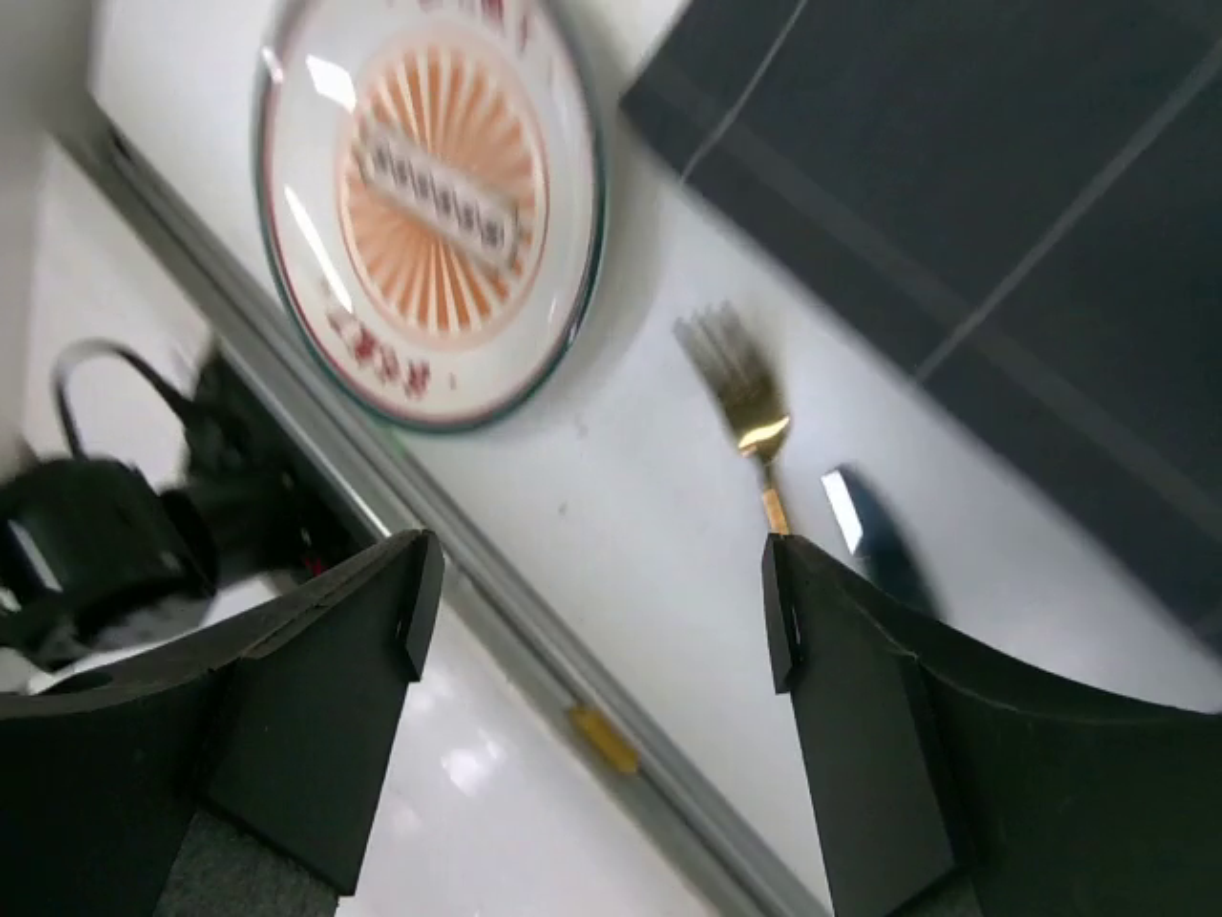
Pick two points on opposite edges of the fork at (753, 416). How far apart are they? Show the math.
Actual span ≈ 2.2 cm
Edges: (730, 429), (783, 402)
Span in pixels = sqrt((783 - 730)^2 + (429 - 402)^2) = 59 px
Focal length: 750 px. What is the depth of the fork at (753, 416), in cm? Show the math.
Distance = focal length * actual span / span in pixels = 750 * 2.2 / 59 = 28.0 cm
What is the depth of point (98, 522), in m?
0.32
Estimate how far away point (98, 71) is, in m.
0.45
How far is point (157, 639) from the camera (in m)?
0.34
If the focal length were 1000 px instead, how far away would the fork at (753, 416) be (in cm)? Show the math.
Distance = focal length * actual span / span in pixels = 1000 * 2.2 / 59 = 37.3 cm
